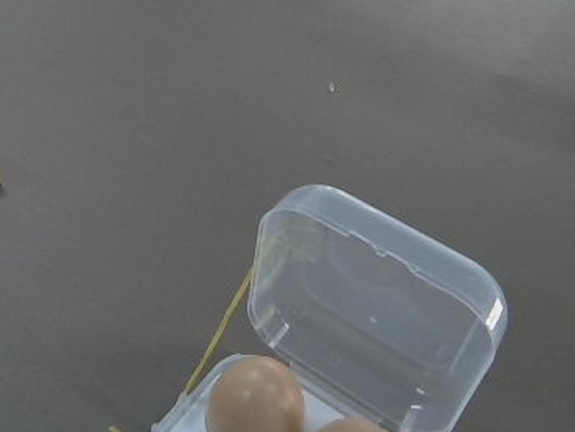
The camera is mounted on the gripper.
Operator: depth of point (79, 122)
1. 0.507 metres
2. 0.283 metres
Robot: 1.
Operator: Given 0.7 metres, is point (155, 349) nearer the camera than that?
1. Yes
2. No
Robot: 1.
